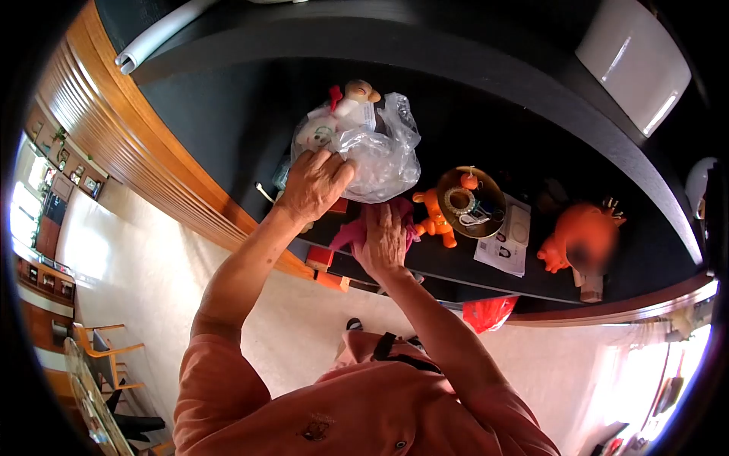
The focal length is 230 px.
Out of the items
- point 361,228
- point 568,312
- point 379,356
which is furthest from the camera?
point 568,312

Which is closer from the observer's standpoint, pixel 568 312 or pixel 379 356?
pixel 379 356

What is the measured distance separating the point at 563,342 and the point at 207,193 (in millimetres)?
2412

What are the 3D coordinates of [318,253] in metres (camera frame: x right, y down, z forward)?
(-0.194, 0.120, 0.883)

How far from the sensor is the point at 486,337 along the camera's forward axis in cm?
125.2

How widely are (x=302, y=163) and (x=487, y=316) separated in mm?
736

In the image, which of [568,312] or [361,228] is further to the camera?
[568,312]

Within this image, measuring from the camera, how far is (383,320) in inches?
56.87

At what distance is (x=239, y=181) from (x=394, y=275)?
33.8cm

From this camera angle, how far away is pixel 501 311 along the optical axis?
26.89 inches

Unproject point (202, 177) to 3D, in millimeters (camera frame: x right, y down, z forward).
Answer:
(-247, -67, 278)

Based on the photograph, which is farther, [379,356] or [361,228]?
[361,228]

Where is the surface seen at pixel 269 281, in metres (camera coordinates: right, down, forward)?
(-0.637, 0.382, 1.370)

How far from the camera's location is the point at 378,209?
501 mm

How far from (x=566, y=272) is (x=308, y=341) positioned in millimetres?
1427

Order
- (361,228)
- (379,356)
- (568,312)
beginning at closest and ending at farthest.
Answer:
(379,356), (361,228), (568,312)

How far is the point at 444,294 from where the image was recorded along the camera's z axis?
2.926 ft

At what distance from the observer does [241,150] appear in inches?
14.51

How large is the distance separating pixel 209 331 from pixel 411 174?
1.222 ft

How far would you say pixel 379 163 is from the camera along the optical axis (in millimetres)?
335

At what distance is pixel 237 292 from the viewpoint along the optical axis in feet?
0.956

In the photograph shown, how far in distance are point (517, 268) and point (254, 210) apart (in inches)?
24.52

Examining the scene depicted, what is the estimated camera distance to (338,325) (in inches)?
54.87
